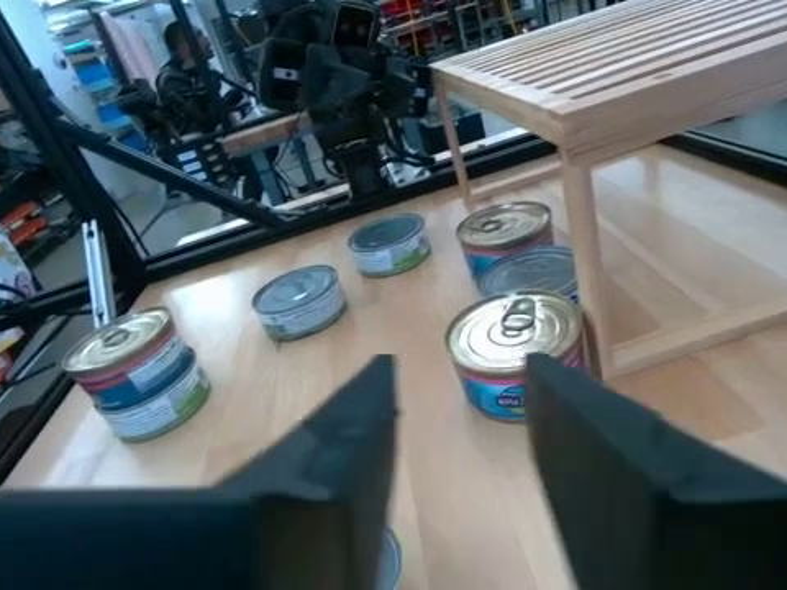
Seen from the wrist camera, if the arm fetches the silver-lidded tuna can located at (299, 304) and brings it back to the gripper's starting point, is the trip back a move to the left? No
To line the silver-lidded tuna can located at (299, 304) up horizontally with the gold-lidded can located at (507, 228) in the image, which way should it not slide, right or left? Left
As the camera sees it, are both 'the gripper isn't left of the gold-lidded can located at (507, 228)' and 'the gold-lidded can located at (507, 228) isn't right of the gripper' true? No
